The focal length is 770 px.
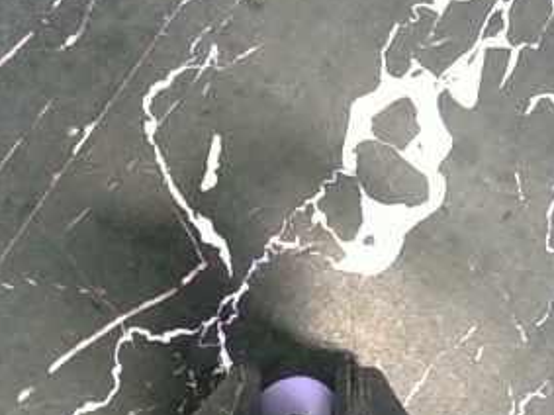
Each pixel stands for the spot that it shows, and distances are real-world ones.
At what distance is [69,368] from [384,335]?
62 millimetres

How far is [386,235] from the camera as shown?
0.512 ft

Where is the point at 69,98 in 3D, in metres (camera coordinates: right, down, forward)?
(-0.039, -0.020, 0.152)

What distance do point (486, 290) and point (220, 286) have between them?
55 mm

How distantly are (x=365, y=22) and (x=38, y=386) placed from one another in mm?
96

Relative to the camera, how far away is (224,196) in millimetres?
154

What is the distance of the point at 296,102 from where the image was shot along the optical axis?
0.156 meters

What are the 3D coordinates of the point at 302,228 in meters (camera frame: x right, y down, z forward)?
(0.005, 0.004, 0.155)

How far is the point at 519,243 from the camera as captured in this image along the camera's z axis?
15.8cm

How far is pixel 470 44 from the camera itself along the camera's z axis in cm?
15.9

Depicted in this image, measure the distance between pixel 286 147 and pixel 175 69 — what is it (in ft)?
0.085

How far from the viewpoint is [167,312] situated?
15.2 centimetres

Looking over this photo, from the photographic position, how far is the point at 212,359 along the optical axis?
0.152 meters

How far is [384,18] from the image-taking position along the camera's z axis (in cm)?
15.8

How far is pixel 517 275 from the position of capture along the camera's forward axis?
15.8cm

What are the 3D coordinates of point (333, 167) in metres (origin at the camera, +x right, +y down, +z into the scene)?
(0.012, -0.008, 0.156)

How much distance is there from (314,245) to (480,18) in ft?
0.190
